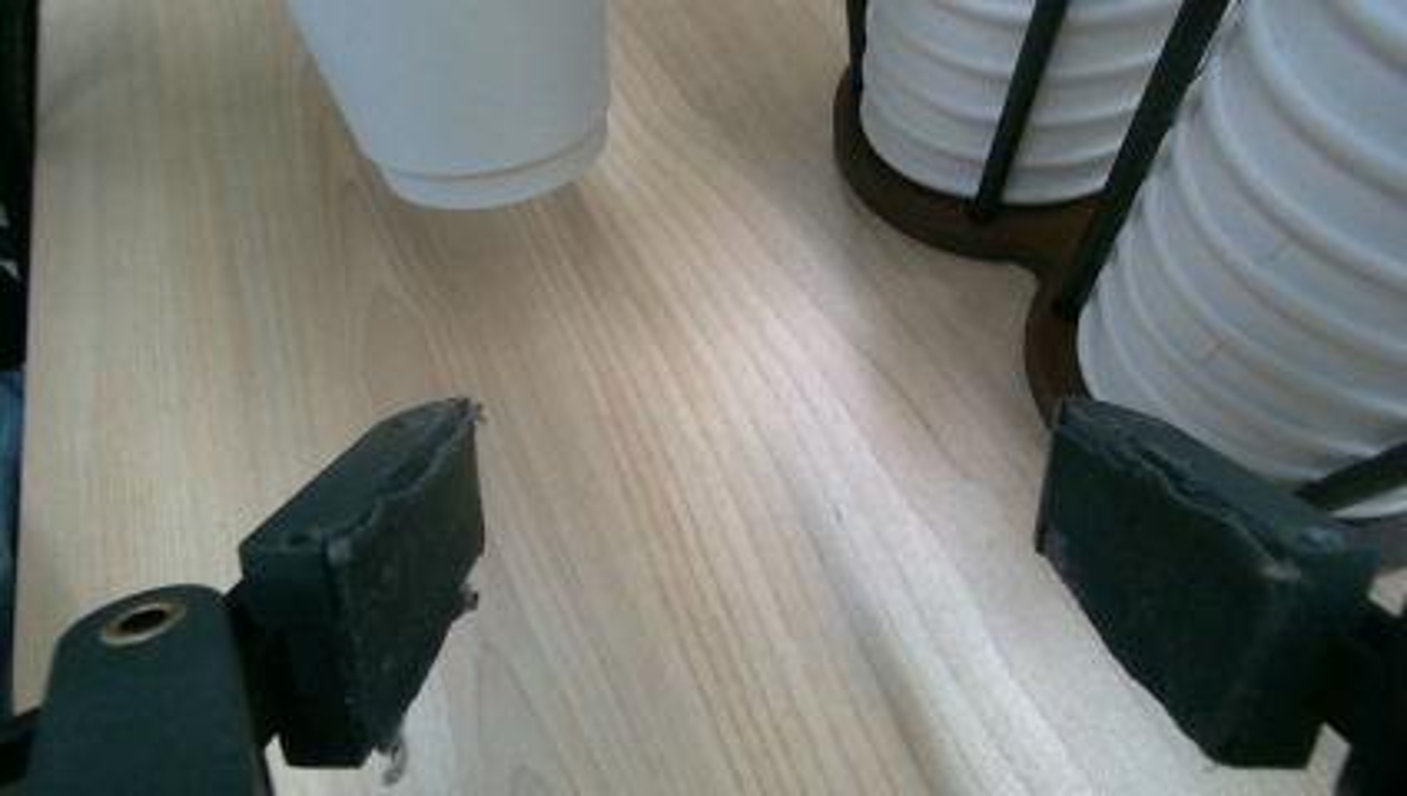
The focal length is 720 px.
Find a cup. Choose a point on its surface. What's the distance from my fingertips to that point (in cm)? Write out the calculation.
Where the fingertips would meet: pixel (758, 452), depth ≈ 11.2 cm
Cup: pixel (466, 77), depth ≈ 15.5 cm
Ahead = object depth - fingertip depth = 15.5 - 11.2 = 4.3 cm
Right of the fingertips ≈ -6.0 cm
Down from the fingertips ≈ -7.8 cm
Total distance = √(ahead² + right² + down²) = √(4.3² + (-6.0)² + (-7.8)²) = 10.7 cm
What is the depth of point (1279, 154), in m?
0.105
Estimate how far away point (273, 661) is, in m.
0.064
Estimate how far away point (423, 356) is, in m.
0.228
